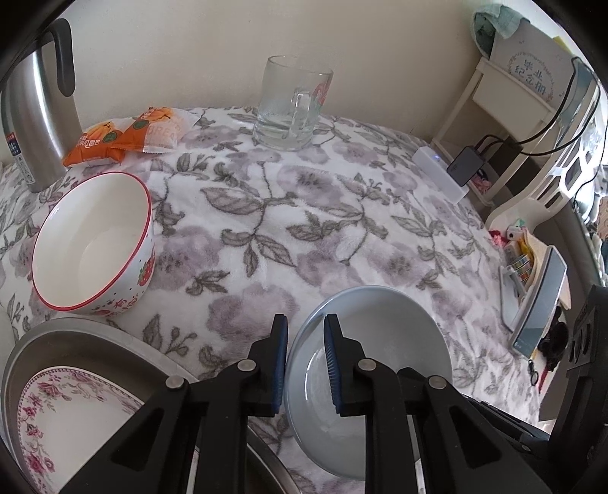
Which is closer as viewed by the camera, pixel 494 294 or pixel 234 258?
pixel 234 258

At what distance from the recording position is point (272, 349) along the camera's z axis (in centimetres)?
9.1

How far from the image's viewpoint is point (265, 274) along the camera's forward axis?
19.1 cm

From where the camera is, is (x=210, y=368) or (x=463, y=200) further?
(x=463, y=200)

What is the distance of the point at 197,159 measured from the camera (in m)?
0.227

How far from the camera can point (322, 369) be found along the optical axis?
13.1cm

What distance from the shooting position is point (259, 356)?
8.7 centimetres

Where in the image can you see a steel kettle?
(34, 114)

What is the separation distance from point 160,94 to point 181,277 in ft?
1.166

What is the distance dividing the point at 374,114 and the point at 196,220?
43.6cm

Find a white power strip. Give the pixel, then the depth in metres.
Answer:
(441,171), 0.328 metres

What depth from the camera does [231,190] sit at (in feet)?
0.699

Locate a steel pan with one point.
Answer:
(76,334)

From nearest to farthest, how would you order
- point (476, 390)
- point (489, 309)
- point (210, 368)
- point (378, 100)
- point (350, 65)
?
point (210, 368), point (476, 390), point (489, 309), point (350, 65), point (378, 100)

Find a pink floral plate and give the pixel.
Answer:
(68, 418)

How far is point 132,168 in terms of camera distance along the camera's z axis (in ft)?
0.671

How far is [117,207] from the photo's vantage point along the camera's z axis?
151mm

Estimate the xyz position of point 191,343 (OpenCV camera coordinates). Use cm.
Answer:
(-8.2, 6.0, 15.0)

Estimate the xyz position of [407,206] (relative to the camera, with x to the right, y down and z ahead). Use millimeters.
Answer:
(138, -72, 280)

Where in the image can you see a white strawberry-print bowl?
[95, 247]

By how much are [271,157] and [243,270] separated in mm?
155

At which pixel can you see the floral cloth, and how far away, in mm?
(304, 228), 211 mm

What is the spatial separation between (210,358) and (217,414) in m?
0.107
